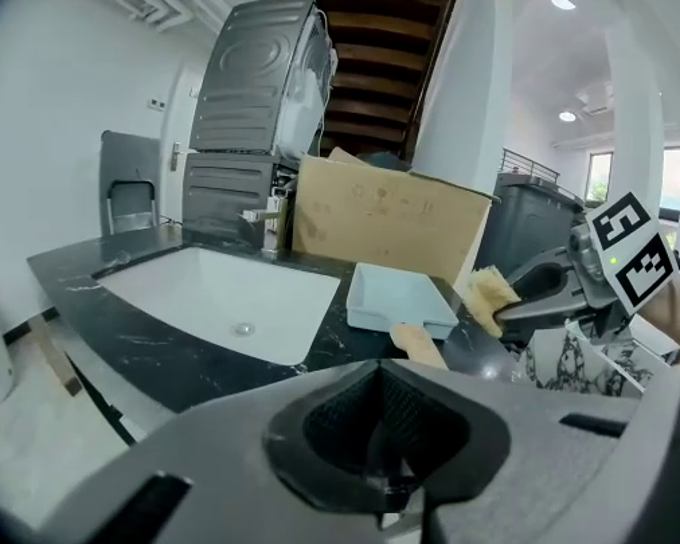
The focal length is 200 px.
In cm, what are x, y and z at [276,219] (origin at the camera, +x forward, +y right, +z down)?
(52.5, -17.1, -13.7)

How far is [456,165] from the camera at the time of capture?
80.5cm

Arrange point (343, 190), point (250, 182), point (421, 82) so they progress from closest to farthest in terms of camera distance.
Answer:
point (343, 190) → point (250, 182) → point (421, 82)

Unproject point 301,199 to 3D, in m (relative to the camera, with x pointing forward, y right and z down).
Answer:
(0.556, -0.112, -0.204)

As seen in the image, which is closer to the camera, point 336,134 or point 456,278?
point 456,278

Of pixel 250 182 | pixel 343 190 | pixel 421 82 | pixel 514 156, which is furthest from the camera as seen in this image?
pixel 514 156

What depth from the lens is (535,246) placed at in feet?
2.37

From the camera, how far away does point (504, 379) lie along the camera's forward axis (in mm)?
191

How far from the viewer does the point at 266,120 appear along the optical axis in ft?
2.37

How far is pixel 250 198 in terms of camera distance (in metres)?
0.83

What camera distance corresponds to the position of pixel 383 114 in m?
1.68

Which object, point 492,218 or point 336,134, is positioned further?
point 336,134

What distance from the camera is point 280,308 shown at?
0.43 metres

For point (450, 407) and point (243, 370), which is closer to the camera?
point (450, 407)

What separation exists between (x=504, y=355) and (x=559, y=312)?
0.15 meters

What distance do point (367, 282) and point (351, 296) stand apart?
0.15 m

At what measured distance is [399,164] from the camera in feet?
4.18

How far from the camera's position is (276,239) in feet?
1.79

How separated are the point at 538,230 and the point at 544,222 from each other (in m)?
0.06

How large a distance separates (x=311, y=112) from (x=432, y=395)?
1.17 m

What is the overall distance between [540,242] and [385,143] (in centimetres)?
198.8

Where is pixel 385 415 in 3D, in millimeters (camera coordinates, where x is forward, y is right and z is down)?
(96, 22, 79)

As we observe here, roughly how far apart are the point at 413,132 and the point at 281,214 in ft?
7.04
